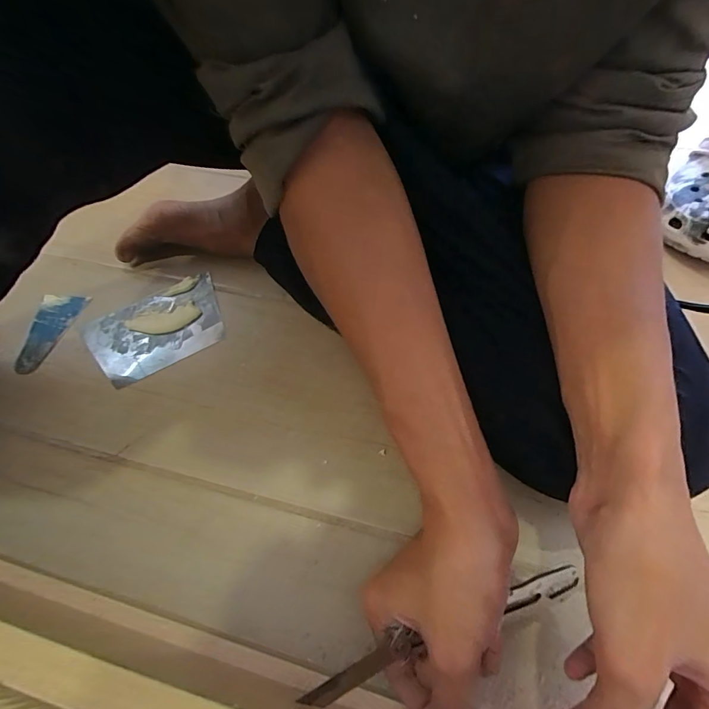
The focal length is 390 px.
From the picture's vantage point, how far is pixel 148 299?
1.398ft

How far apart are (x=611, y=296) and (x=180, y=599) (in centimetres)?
34.1

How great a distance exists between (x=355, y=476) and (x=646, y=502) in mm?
204

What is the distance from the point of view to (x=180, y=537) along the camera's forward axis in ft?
1.000

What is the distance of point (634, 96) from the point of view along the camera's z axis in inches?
8.92

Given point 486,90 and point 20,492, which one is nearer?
point 486,90

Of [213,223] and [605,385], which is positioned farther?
[213,223]

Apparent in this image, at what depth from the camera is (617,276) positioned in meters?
0.223

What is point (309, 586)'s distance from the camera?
0.283 meters

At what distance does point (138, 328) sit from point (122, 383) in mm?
65

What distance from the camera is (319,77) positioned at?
0.205 metres

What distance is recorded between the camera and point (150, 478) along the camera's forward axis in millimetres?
328

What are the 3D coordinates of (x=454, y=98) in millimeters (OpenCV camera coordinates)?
(61, -158, 241)

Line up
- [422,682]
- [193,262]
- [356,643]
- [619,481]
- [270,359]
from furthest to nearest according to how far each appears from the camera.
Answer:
[193,262] > [270,359] > [356,643] > [422,682] > [619,481]

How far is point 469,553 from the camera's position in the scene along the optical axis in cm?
20.2

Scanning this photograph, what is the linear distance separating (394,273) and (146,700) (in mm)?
239

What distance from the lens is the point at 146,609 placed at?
0.271m

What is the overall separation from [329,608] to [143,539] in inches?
6.00

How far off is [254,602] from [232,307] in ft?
0.909

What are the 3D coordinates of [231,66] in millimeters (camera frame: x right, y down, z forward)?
(-64, -151, 205)

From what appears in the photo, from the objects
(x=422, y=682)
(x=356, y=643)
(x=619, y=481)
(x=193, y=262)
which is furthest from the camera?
(x=193, y=262)

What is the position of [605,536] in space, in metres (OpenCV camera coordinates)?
(0.111, 0.081, 0.174)
